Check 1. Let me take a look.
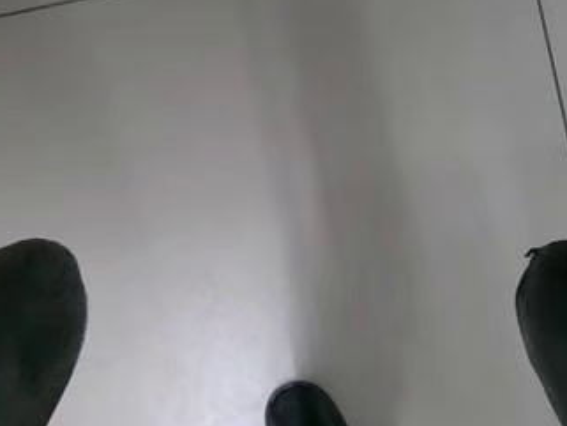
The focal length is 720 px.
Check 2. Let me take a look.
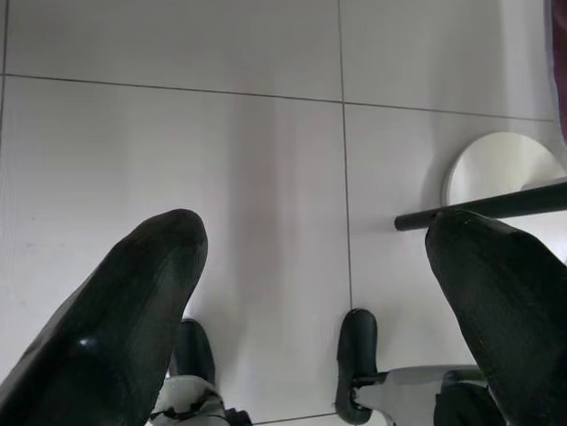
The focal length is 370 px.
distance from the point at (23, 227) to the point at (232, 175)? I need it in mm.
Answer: 326 mm
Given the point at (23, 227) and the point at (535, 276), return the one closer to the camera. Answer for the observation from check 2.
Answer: the point at (535, 276)
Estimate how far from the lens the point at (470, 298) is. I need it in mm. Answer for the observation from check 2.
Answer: 80 mm
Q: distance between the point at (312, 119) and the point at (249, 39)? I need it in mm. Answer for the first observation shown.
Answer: 96 mm
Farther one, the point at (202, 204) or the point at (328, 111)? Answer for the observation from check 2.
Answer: the point at (328, 111)
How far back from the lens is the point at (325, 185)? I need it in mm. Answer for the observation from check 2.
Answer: 683 mm
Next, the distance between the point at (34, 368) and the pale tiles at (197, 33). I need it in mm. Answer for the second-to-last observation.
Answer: 630 mm
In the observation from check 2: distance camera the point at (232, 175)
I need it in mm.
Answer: 637 mm
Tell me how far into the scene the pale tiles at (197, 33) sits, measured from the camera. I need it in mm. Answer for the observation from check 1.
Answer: 679 mm
